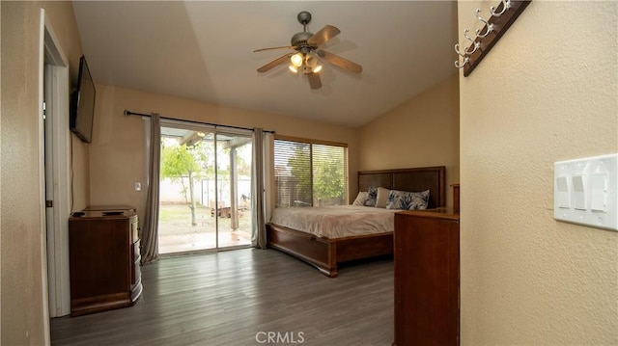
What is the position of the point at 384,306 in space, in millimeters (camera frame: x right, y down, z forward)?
(680, 1195, 2475)

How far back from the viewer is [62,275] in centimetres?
235

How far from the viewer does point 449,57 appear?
3.99m

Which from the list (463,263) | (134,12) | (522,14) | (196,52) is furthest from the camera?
(196,52)

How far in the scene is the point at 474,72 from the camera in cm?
101

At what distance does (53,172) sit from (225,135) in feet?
8.56

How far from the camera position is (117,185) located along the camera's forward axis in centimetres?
382

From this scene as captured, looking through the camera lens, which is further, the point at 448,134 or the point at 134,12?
the point at 448,134

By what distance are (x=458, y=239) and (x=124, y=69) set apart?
4.13 metres

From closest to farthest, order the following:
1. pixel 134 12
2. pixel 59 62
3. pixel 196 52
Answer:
pixel 59 62, pixel 134 12, pixel 196 52

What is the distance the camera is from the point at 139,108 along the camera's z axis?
13.1ft

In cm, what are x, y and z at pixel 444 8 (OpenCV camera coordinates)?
(149, -181, 302)

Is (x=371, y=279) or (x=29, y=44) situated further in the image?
(x=371, y=279)

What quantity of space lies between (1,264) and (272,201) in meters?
4.15

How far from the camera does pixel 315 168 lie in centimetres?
572

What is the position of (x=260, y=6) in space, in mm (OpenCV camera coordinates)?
(-486, -1665, 2750)

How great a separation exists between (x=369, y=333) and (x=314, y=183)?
3822mm

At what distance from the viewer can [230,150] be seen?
4840mm

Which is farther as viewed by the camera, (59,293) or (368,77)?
(368,77)

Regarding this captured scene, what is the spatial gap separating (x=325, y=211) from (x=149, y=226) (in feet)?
8.35

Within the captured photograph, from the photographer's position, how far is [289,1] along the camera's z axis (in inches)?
107

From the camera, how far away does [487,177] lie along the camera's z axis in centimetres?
91

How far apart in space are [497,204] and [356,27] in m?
2.97
